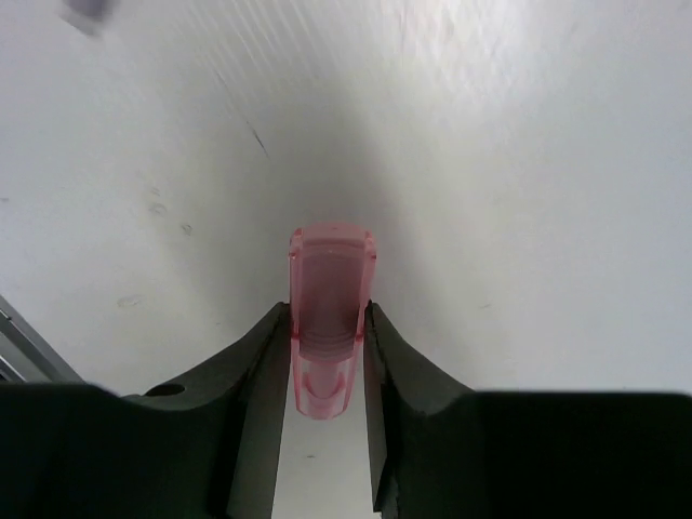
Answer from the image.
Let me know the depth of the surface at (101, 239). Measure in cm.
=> ~19.0 cm
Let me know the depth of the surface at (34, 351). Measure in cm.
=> ~22.0 cm
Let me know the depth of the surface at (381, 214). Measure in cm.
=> ~17.7 cm
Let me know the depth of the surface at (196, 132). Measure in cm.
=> ~16.6 cm
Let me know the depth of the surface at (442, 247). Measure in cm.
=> ~18.1 cm
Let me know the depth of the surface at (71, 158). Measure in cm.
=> ~17.3 cm
